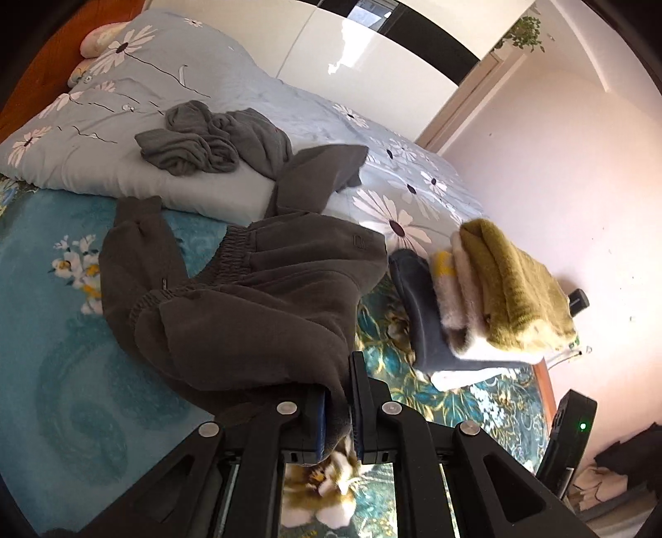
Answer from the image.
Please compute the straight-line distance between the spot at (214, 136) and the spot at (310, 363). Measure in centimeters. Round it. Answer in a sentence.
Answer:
Measured point to point, the spot at (214, 136) and the spot at (310, 363) are 46cm apart.
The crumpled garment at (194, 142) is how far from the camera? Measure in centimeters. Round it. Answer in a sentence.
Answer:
The crumpled garment at (194, 142) has a depth from the camera of 32cm.
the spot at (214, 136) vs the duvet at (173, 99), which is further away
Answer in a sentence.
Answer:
Between the spot at (214, 136) and the duvet at (173, 99), the object deeper in the scene is the duvet at (173, 99).
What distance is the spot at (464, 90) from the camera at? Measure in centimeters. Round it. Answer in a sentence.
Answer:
The z-distance from the camera to the spot at (464, 90) is 194cm.
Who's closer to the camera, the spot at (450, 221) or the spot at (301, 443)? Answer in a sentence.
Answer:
Weighing the spot at (450, 221) against the spot at (301, 443) for camera distance, the nearer is the spot at (301, 443).
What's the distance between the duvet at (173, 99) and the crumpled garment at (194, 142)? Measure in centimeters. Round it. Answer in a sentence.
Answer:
The segment joining the duvet at (173, 99) and the crumpled garment at (194, 142) has a length of 39cm.
